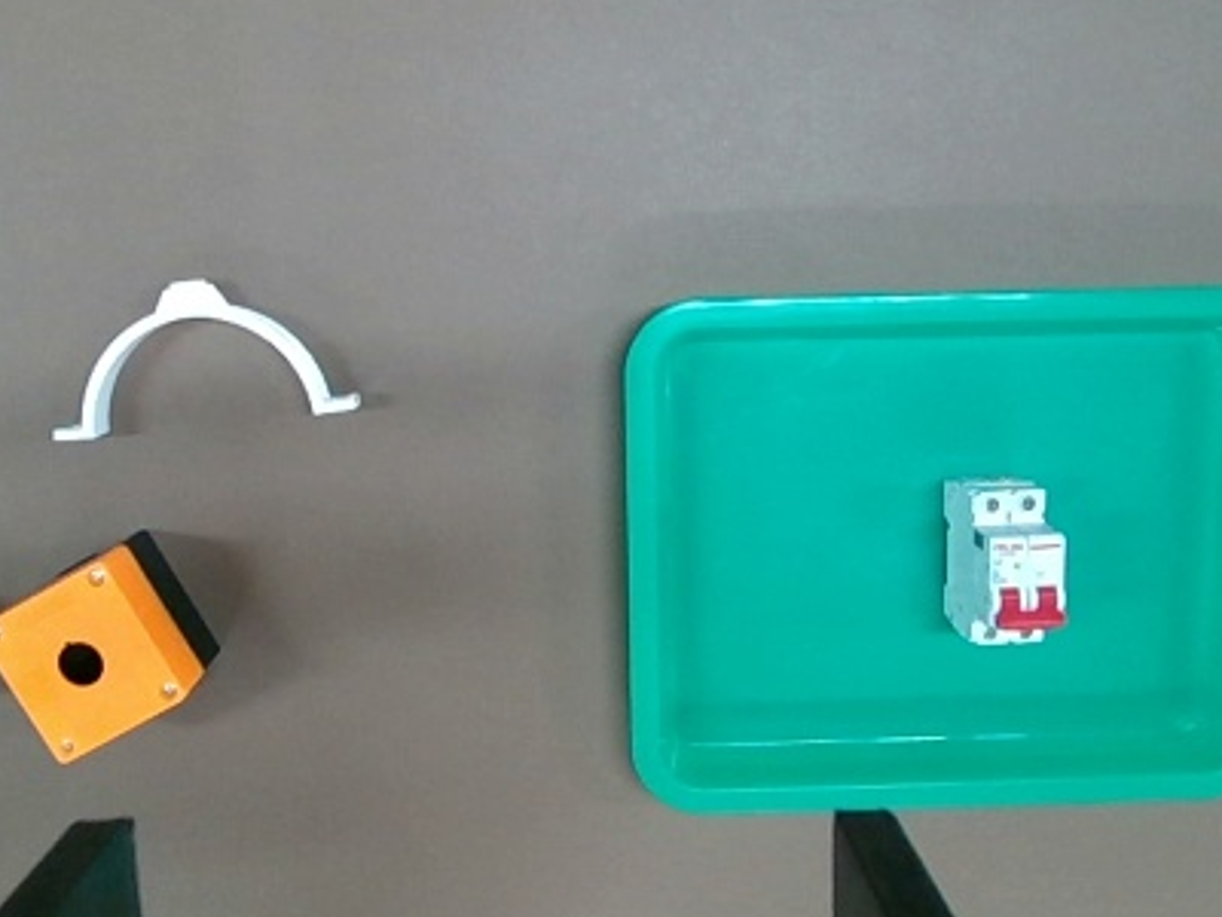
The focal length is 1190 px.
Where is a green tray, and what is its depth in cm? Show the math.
Location: (795, 429)
Edge pixels: (961, 294), (973, 801)
Size in the image = √((973 - 961)² + (801 - 294)²) = 507 px
Actual size ≈ 26.2 cm
Distance = focal length · actual size / size in the image = 1190 · 26.2 / 507 = 61.5 cm
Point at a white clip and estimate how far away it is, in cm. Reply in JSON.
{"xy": [184, 301], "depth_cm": 57.9}
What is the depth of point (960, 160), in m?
0.584
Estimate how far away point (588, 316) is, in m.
0.596
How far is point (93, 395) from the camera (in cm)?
58.1
